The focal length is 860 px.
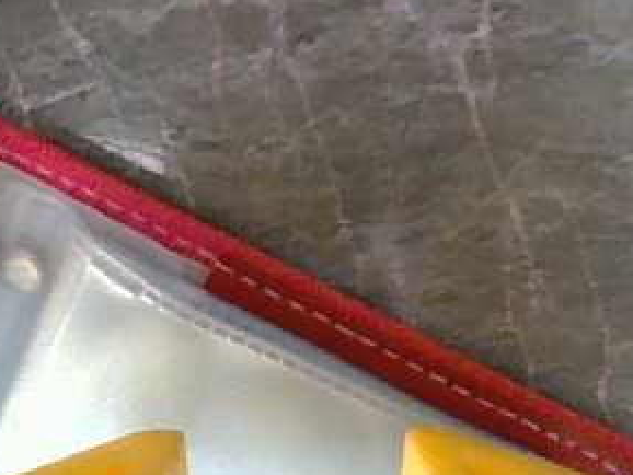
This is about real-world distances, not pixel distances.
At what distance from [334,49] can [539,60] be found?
0.070ft

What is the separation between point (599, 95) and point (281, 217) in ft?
0.122

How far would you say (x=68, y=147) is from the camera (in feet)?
0.323

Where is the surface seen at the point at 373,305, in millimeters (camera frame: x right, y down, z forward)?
(7, 8, 103)

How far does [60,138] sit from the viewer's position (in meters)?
0.098

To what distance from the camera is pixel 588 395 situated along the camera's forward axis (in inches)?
4.10

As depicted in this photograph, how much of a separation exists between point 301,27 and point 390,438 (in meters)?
0.050

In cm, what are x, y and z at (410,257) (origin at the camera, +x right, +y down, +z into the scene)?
(1.1, 0.2, 9.9)

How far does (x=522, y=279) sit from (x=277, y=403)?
0.032 m

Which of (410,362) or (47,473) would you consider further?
(410,362)

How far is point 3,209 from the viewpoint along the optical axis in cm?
9.7

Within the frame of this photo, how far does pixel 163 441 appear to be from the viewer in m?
0.089

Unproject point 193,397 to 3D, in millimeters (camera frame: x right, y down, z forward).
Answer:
(-15, 19, 105)

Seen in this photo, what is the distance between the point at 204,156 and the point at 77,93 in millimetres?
16

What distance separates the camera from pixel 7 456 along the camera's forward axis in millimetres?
112

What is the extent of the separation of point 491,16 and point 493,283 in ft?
0.101

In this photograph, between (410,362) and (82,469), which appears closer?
(82,469)

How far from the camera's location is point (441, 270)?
0.326 feet

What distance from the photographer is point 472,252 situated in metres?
0.098

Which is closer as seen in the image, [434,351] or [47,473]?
[47,473]

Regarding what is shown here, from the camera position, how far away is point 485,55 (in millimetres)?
87
